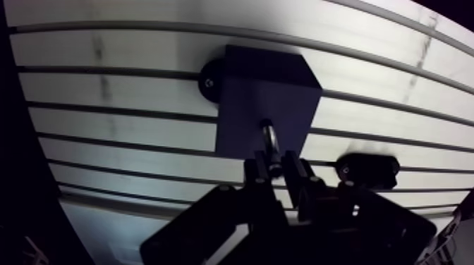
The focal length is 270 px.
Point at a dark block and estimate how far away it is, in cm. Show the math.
Pixel: (272, 90)
Endpoints: (220, 100), (314, 111)
Span in the image = sqrt((314 - 220)^2 + (111 - 100)^2) = 95 px
Actual span: about 7.3 cm
Depth = focal length * actual span / span in the image = 270 * 7.3 / 95 = 20.7 cm
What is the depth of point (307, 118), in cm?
20.6
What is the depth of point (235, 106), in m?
0.201
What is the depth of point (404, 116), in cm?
28.6
